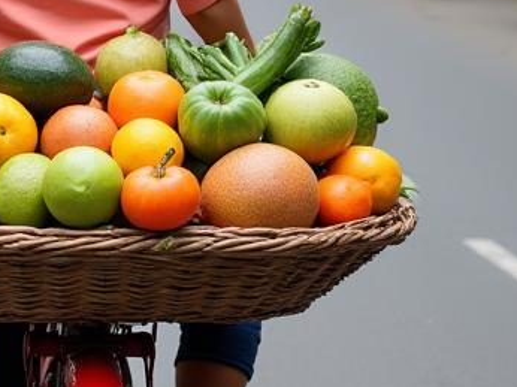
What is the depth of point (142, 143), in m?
3.670
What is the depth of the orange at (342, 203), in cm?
371.3
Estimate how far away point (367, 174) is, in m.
3.799
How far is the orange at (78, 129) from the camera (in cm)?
377.5
